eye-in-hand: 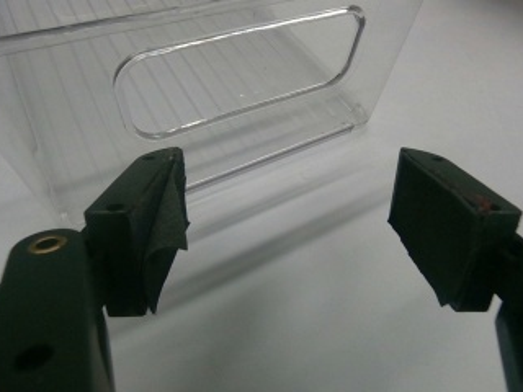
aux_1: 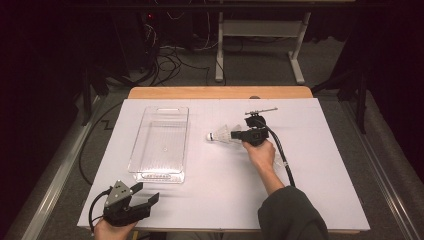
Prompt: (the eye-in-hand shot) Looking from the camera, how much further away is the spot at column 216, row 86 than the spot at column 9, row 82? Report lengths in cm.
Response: 10.9 centimetres

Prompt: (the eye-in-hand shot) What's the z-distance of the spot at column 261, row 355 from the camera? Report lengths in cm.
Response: 11.7 centimetres

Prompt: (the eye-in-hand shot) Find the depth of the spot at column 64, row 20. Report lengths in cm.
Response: 20.7 centimetres

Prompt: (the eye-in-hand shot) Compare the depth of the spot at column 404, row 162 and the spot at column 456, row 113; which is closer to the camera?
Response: the spot at column 404, row 162

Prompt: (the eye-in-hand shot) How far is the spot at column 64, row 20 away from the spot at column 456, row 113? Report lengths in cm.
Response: 23.2 centimetres

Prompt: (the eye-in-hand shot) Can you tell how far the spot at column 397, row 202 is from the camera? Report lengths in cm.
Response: 10.4 centimetres

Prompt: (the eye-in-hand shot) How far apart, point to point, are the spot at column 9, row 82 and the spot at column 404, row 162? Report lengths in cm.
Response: 10.0 centimetres

